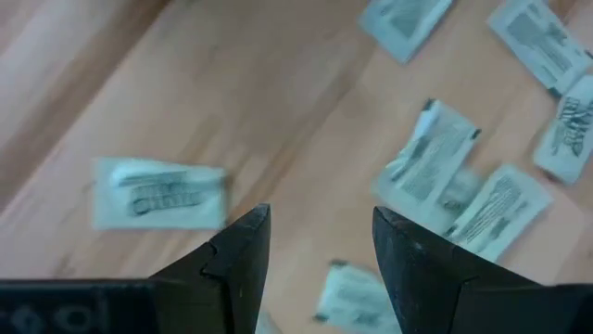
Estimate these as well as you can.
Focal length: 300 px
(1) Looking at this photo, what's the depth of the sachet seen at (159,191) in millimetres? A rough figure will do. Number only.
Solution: 148
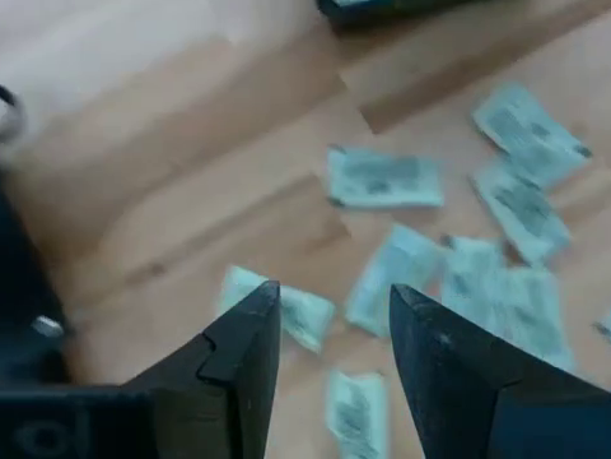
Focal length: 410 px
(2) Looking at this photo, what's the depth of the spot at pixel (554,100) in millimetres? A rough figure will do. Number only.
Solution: 242
